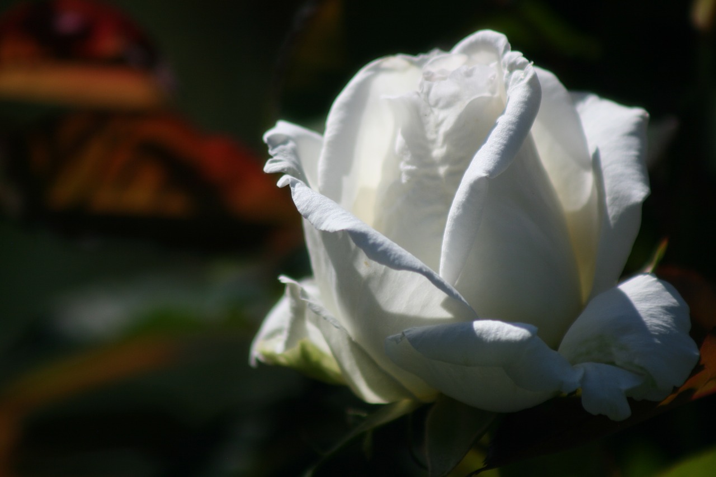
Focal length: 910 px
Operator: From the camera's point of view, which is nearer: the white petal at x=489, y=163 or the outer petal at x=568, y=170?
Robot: The white petal.
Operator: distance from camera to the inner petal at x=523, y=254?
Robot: Approx. 13.6cm.
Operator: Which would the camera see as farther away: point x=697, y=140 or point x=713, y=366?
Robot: Point x=697, y=140.
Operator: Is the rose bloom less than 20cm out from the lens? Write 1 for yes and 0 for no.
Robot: 1
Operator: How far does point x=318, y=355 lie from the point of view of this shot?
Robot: Approx. 15.2cm.
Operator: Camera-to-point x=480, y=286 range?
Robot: Approx. 13.7cm.
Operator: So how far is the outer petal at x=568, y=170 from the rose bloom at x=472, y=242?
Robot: Approx. 2.8cm.
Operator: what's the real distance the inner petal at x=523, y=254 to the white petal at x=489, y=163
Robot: Approx. 1.7cm.
